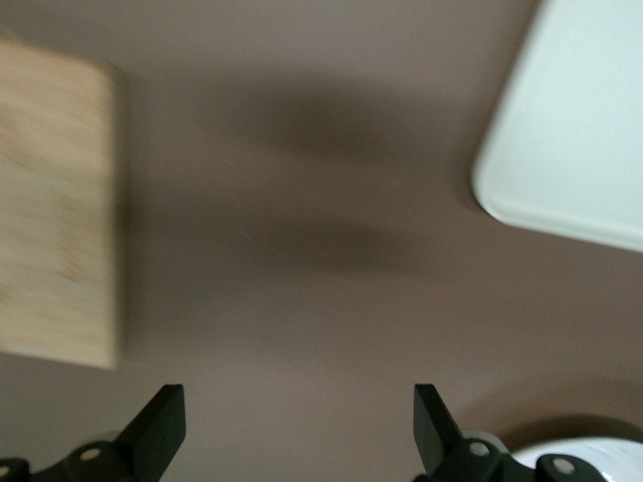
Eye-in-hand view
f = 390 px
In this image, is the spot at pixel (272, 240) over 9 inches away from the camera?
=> Yep.
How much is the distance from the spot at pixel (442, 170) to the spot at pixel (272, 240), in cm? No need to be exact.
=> About 13 centimetres apart.
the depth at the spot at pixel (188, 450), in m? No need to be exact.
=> Somewhere near 0.40 metres.
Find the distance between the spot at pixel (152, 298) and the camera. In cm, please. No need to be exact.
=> 31 centimetres.
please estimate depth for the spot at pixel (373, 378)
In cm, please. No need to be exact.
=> Estimated at 35 centimetres.
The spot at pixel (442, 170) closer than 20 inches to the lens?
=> Yep.
